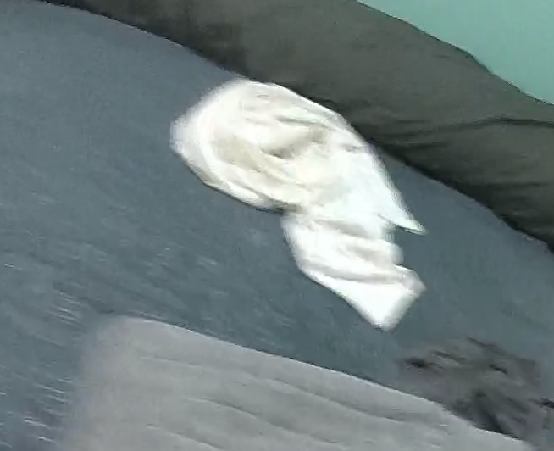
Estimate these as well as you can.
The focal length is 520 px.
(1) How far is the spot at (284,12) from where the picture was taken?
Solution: 59.8 cm
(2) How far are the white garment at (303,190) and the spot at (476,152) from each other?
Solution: 30.0 cm
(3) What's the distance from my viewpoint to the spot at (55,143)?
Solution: 33.7 cm
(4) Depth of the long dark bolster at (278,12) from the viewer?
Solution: 59.5 cm
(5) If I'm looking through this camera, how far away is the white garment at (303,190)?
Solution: 42.6 cm
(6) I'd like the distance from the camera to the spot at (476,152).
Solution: 61.7 cm
